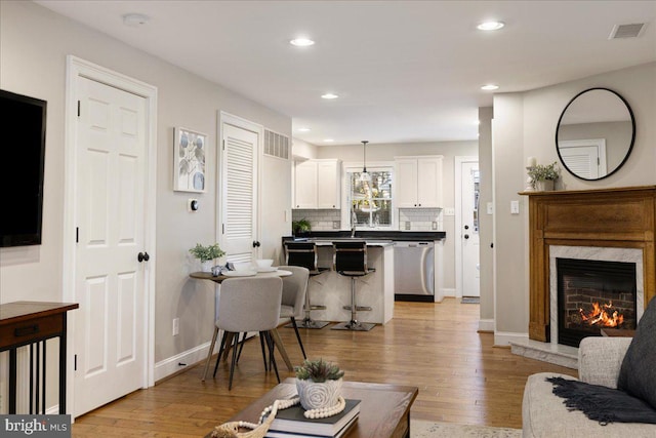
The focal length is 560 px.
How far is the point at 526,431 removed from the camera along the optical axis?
2201 millimetres

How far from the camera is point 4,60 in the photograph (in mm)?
3100

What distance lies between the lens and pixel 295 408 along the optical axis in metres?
2.07

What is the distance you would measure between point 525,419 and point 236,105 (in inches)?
172

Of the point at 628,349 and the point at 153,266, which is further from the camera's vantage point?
the point at 153,266

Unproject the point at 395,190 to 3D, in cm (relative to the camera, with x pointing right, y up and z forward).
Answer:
(116, 50, 968)

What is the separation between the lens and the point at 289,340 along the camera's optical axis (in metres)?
5.98

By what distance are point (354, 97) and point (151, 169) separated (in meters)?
2.53

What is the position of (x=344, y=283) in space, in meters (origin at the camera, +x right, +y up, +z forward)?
(0.21, -0.81, 7.01)

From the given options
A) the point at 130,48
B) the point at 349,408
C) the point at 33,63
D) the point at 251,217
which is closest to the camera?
the point at 349,408

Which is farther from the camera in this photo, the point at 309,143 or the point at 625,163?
the point at 309,143

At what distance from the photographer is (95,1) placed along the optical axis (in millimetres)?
3336

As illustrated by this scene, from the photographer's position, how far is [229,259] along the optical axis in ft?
18.7

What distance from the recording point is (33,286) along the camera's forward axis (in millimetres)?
3277

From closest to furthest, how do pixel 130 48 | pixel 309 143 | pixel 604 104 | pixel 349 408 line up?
pixel 349 408
pixel 130 48
pixel 604 104
pixel 309 143

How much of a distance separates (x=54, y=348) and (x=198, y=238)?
1859mm

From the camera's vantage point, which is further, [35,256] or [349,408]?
[35,256]

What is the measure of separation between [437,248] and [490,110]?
303 cm

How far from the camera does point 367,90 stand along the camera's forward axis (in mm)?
5715

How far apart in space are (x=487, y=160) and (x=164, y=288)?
3.91 meters

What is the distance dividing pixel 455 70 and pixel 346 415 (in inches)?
145

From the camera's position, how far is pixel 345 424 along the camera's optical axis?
203 cm

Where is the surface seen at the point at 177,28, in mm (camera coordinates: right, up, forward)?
(-1024, 1300, 3824)
